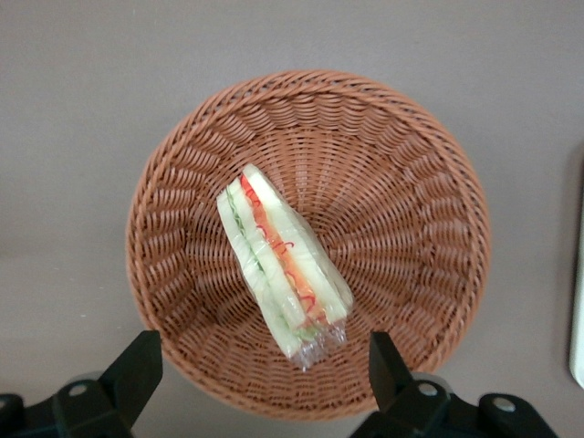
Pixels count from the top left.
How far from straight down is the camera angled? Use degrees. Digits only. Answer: 10
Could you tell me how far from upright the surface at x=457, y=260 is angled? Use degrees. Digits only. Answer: 31
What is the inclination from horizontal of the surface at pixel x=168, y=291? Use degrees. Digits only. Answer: 61
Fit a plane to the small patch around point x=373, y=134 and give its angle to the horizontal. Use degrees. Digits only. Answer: 61
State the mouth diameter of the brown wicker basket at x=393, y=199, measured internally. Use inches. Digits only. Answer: 11
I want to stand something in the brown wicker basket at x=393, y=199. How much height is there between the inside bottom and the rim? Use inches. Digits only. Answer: 2
